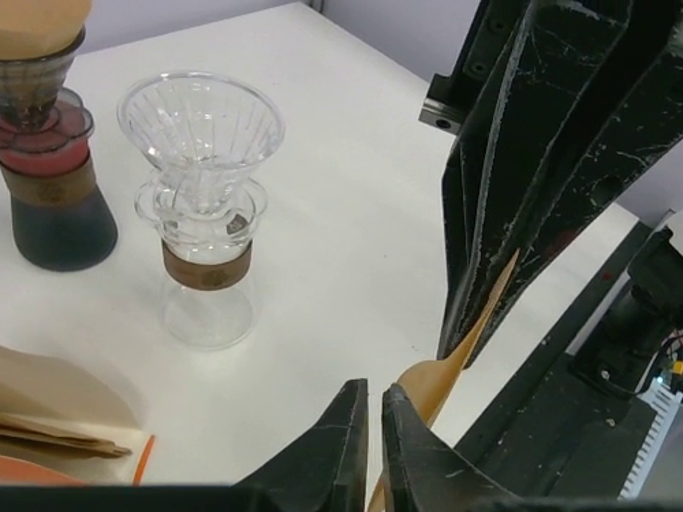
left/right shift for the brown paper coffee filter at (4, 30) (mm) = left 234
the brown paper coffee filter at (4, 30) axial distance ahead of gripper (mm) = 275
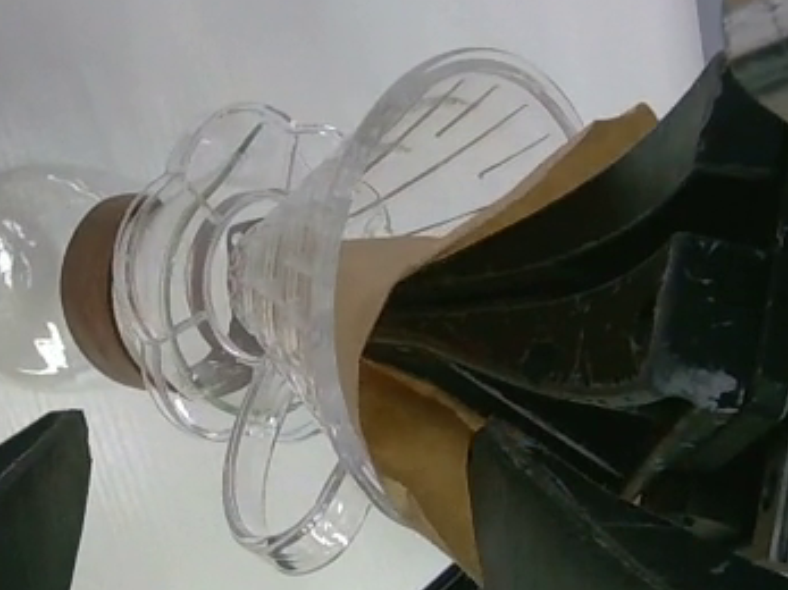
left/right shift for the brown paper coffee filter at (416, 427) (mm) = right 28
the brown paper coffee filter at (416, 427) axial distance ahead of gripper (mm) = 17
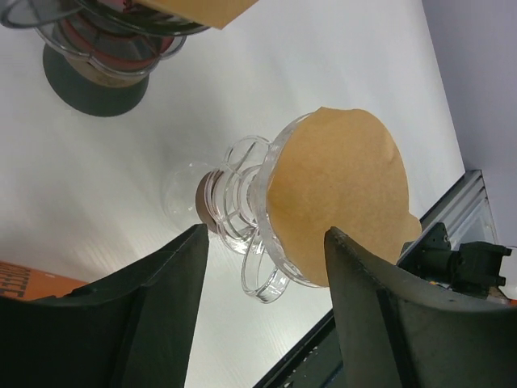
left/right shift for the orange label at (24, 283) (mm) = left 169
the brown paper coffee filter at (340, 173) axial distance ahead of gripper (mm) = 41
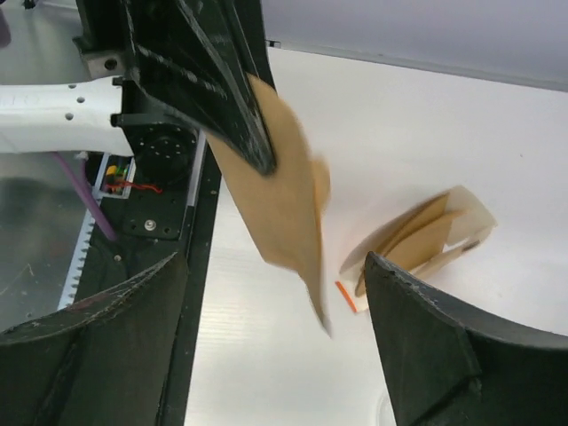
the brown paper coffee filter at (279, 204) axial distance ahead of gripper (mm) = 26
